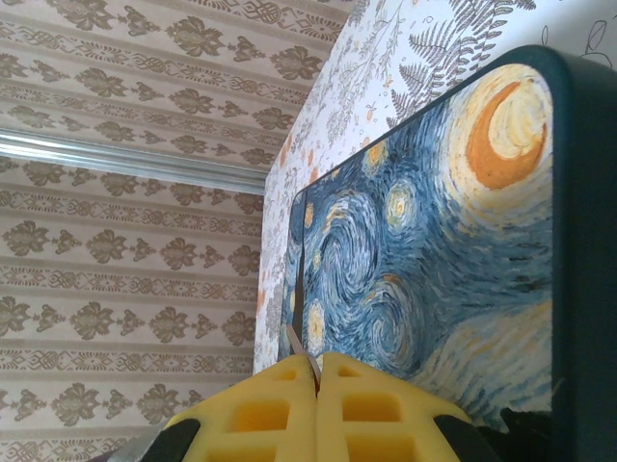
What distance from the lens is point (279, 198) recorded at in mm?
627

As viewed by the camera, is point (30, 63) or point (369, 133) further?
point (30, 63)

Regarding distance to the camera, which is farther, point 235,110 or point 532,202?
point 235,110

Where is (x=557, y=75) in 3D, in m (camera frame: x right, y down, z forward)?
(0.041, -0.026, 0.062)

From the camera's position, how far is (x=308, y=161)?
18.96 inches

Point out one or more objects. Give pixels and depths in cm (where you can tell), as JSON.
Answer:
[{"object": "box", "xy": [434, 241], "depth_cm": 8.7}, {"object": "key", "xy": [298, 346]}]

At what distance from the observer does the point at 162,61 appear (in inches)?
20.77

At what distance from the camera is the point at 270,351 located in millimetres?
556

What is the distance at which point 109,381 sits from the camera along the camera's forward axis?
0.668m

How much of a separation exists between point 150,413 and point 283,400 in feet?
2.393

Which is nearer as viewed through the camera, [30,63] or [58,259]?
[30,63]

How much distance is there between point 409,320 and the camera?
93 millimetres

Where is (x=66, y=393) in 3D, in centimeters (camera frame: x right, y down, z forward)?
(-42.4, 28.1, 64.3)

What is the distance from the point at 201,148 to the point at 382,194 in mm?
703

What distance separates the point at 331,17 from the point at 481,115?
1.440 feet

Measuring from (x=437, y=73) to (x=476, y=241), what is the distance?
188mm

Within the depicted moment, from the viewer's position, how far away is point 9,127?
27.25 inches

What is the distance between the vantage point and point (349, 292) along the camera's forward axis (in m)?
0.128
